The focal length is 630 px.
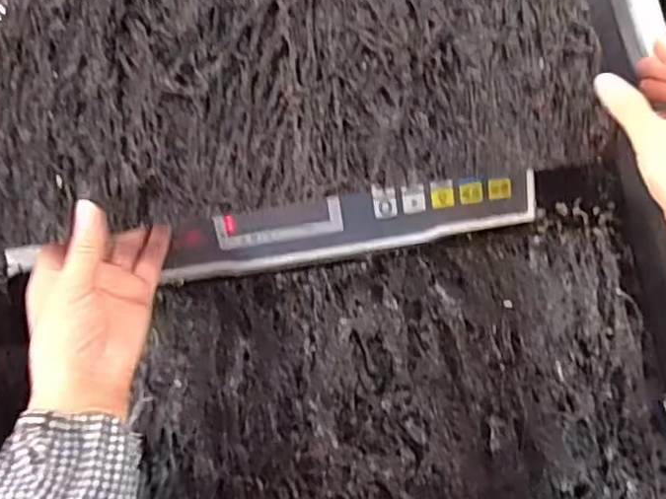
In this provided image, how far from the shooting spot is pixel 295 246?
489 millimetres

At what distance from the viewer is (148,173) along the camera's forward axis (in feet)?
1.39

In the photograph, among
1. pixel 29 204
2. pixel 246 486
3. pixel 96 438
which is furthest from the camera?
pixel 246 486

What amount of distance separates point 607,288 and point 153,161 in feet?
1.23

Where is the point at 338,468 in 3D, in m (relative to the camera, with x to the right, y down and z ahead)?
(0.005, 0.162, 0.506)

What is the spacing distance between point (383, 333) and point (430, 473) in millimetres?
109

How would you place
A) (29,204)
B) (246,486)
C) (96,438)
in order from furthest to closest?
(246,486), (29,204), (96,438)

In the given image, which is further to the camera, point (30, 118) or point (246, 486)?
point (246, 486)

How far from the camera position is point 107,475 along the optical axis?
36.9 centimetres

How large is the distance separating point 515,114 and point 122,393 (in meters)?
0.31

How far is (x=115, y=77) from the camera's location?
1.397 ft

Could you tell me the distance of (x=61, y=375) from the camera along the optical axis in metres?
0.38

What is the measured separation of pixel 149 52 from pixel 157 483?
0.32 metres

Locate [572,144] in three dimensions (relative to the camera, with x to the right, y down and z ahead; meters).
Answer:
(0.162, -0.072, 0.417)

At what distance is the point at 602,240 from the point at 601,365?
10.2 cm

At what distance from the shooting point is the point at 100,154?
1.396 feet

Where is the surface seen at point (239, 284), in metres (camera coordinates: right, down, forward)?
(-0.074, 0.025, 0.515)

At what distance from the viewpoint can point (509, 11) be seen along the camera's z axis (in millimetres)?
421

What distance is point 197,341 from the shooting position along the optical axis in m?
0.51

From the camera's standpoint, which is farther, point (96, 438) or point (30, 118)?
point (30, 118)

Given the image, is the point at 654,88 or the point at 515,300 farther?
the point at 515,300

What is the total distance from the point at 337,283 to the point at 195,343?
12.1cm

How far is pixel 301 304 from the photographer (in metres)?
0.52
